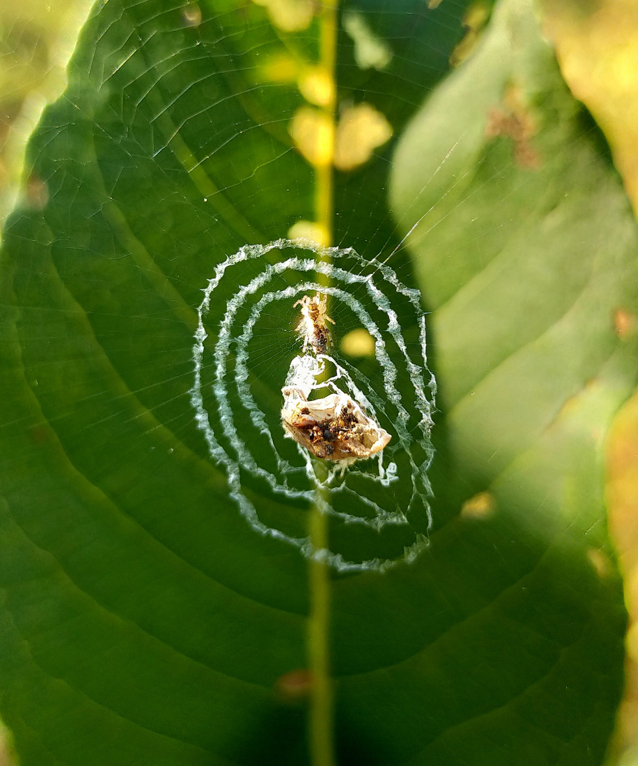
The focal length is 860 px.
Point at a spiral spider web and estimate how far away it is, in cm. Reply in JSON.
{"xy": [260, 423], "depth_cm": 9.3}
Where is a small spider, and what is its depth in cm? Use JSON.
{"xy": [314, 323], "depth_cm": 9.4}
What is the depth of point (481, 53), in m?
0.090
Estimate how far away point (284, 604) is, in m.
0.090
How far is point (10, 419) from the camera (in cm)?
8.7
